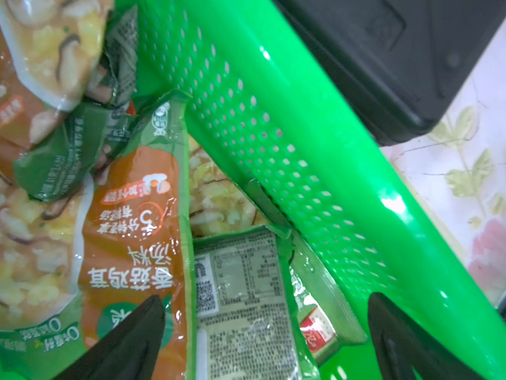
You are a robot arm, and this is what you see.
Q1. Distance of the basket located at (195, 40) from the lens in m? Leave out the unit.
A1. 0.08

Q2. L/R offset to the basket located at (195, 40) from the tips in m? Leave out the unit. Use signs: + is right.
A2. -0.03

